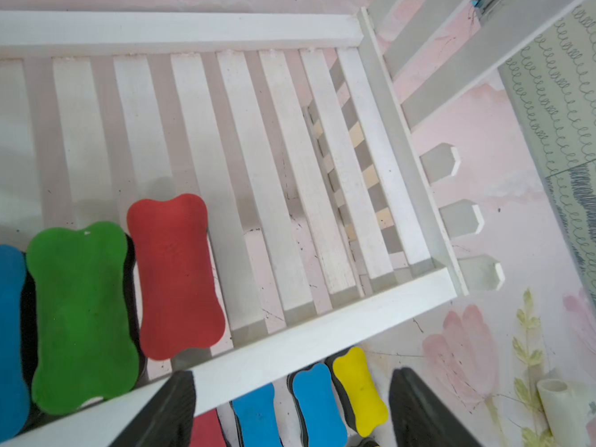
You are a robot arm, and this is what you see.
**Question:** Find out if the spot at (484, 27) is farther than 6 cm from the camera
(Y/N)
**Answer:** Y

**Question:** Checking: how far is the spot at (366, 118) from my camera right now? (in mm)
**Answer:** I'd say 224 mm.

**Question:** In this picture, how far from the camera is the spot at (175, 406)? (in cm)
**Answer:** I'd estimate 8.2 cm.

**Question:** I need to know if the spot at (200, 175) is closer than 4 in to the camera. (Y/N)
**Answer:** N

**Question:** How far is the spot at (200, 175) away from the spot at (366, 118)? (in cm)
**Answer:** roughly 12.8 cm

